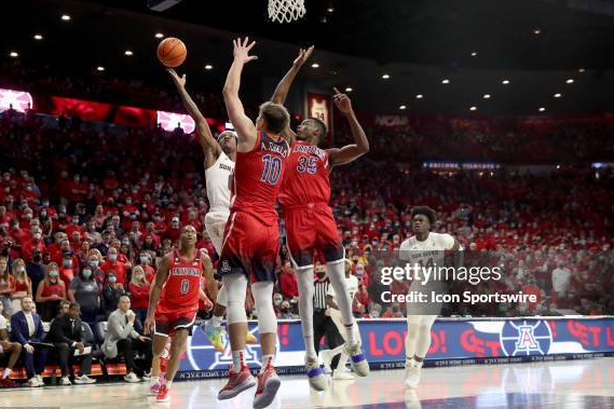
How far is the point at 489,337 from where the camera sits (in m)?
17.3

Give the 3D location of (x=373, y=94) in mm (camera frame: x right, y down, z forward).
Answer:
(3014, -4958, 36243)

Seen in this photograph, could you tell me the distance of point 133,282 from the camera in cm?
1460

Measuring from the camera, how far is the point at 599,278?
822 inches

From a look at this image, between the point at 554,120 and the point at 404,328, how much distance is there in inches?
1120

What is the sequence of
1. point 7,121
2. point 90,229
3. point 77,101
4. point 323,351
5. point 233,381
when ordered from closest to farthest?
point 233,381 → point 323,351 → point 90,229 → point 7,121 → point 77,101

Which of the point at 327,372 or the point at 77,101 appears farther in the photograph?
the point at 77,101

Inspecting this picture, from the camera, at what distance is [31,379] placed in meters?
12.9

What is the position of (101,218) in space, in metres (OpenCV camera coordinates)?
(-4.59, 0.31, 18.01)

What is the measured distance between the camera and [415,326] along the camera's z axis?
11455 millimetres

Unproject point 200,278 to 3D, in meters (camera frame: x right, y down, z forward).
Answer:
(-1.45, 1.01, 10.88)

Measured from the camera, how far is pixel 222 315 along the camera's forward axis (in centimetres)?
906

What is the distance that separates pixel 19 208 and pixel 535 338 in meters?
11.8

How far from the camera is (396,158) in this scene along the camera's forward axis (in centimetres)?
3732

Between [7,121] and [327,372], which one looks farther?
[7,121]

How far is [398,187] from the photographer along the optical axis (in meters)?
32.1

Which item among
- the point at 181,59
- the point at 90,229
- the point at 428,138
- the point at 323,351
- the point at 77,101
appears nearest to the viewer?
the point at 181,59

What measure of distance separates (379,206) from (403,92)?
9364mm

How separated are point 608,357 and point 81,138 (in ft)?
50.2

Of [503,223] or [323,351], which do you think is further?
[503,223]

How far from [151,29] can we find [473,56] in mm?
13155

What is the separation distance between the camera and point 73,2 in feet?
77.2

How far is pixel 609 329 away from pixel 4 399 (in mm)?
14256
